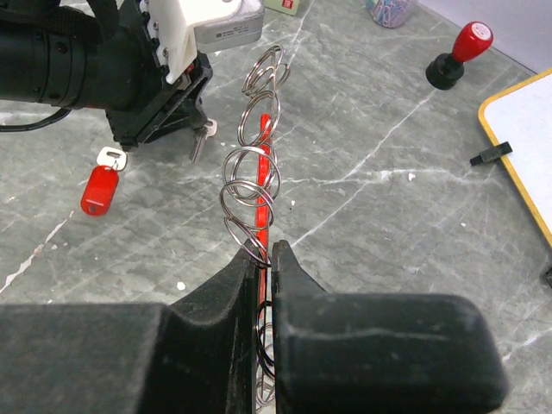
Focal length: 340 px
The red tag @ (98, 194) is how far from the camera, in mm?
297 mm.
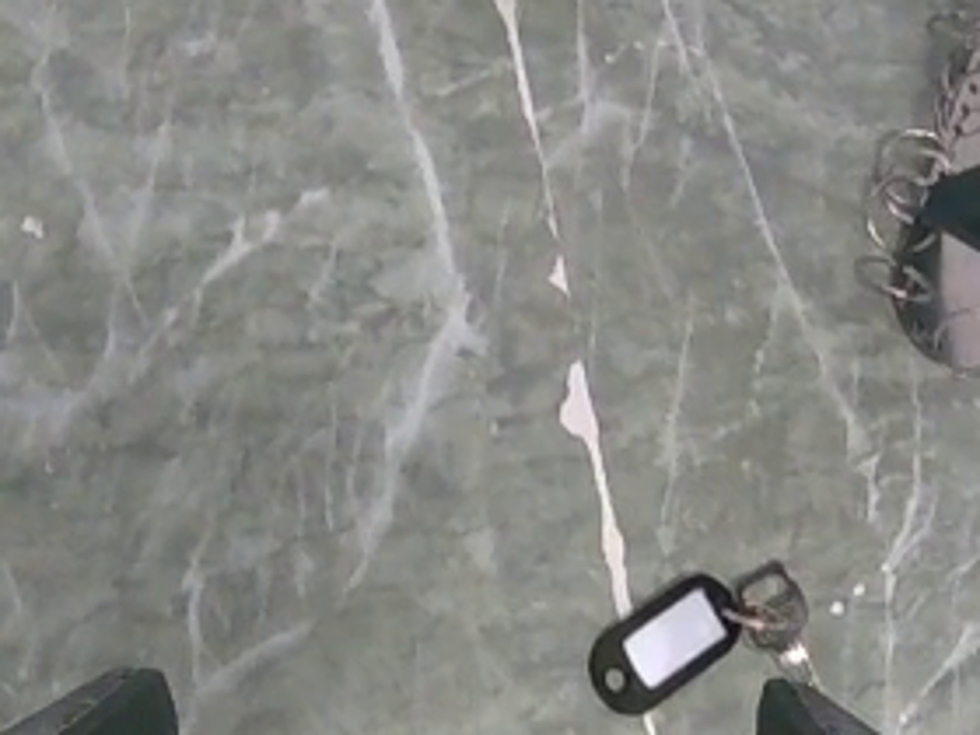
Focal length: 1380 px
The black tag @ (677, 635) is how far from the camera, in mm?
343 mm.
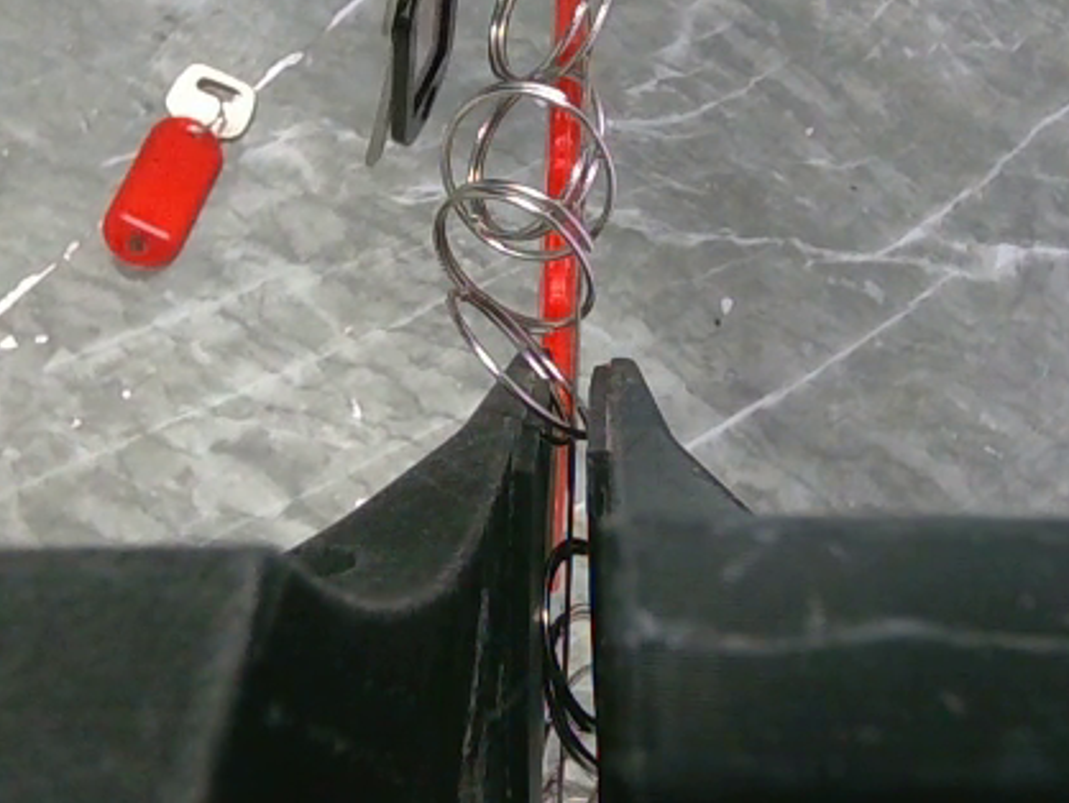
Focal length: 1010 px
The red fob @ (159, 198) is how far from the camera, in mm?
294 mm.
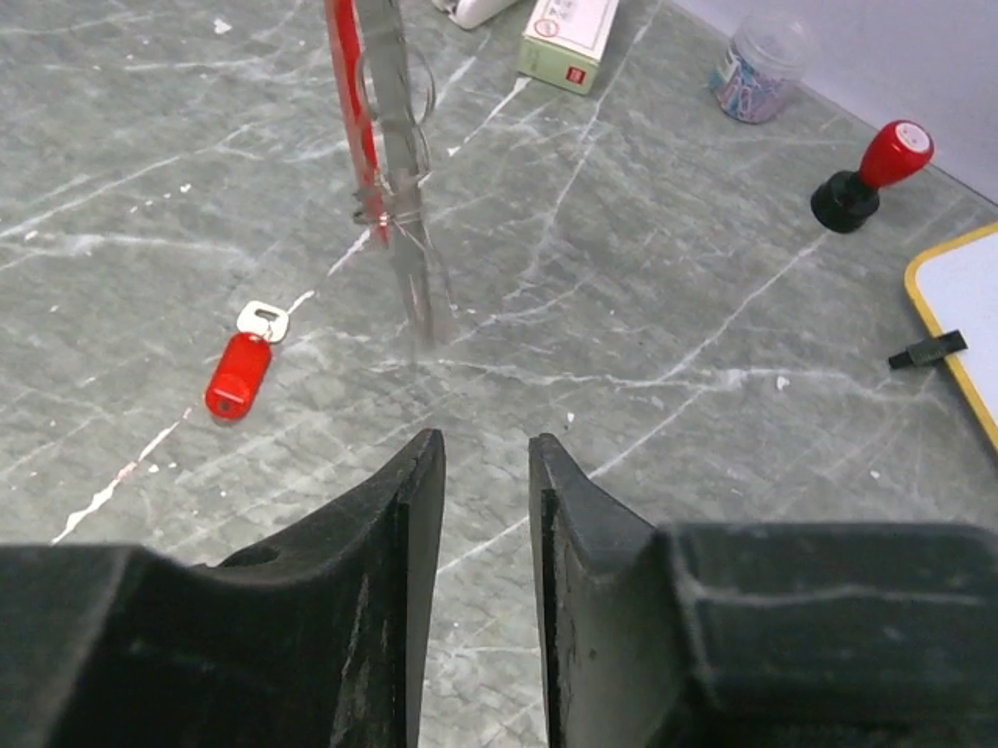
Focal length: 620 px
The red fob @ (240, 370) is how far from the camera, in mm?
313 mm.
